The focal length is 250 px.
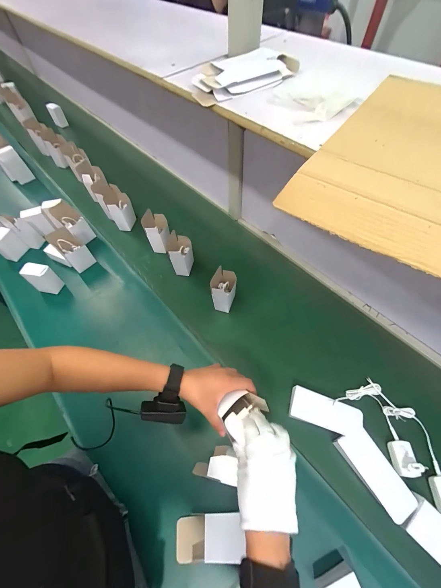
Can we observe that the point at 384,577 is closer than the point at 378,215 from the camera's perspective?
No

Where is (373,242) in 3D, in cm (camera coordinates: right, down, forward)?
(16.0, -5.4, 25.4)

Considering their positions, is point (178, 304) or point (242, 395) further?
point (178, 304)

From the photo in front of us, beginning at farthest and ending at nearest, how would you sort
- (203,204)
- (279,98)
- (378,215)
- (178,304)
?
1. (203,204)
2. (178,304)
3. (279,98)
4. (378,215)

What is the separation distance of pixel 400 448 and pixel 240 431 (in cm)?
37.4

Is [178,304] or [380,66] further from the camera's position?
[178,304]

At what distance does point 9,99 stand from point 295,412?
2.056 meters

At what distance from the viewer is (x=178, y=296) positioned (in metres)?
0.788

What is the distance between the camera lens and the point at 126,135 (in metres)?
1.381

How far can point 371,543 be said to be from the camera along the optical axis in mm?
447

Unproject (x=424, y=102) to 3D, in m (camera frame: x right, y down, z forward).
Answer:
(0.319, -0.300, 0.375)

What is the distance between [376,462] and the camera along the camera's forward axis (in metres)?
0.481

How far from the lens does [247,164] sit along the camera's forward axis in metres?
0.710

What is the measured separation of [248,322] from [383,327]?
1.246 feet

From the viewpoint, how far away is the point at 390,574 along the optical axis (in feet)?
1.409

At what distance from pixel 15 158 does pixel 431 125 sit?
1378mm

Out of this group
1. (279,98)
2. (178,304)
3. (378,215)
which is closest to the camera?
(378,215)

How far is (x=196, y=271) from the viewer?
0.802 metres

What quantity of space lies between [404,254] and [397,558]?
0.549m

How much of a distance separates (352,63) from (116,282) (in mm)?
798

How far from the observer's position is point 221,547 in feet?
1.400

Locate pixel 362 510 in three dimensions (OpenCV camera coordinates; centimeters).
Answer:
(27.1, 41.2, 47.3)

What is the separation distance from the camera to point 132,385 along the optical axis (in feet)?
1.299
